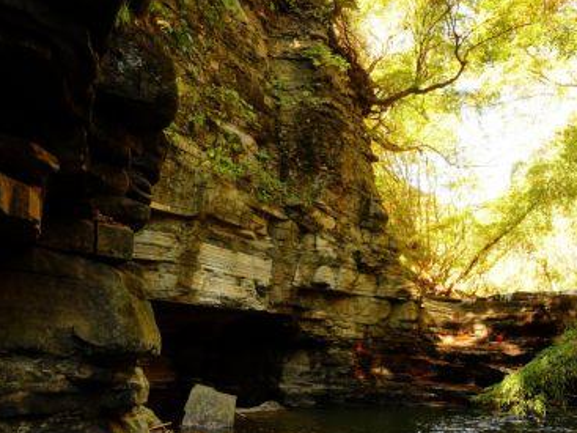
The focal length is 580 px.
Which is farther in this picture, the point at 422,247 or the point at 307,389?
the point at 422,247

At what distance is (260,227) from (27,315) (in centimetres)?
1332

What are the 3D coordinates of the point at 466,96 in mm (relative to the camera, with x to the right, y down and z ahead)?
(7872, -5289, 25275)

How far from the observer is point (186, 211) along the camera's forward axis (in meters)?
15.7

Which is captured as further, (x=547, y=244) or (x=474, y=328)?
(x=547, y=244)

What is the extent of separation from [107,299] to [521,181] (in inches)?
963

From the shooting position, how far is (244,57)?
1976 centimetres

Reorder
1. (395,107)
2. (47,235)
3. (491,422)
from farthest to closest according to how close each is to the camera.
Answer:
(395,107) > (491,422) > (47,235)

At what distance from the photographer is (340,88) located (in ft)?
75.6

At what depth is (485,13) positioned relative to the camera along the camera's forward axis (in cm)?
2207

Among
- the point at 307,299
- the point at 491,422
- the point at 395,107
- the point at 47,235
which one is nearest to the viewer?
the point at 47,235

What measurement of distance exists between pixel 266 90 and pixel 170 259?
7824mm

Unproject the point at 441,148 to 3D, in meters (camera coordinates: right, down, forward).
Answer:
(8.13, -3.59, 30.41)

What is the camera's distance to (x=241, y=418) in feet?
54.9

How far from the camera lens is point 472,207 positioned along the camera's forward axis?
101 ft

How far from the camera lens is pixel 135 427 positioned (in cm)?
567

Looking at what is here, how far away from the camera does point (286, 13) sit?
23.0m

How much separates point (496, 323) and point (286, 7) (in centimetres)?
1475

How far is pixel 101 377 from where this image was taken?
524 centimetres

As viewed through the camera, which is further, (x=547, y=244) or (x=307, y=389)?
(x=547, y=244)

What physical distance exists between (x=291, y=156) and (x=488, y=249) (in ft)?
44.6

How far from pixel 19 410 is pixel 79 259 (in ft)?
4.63

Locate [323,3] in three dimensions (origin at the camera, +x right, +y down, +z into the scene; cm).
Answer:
(126, -748, 2085)
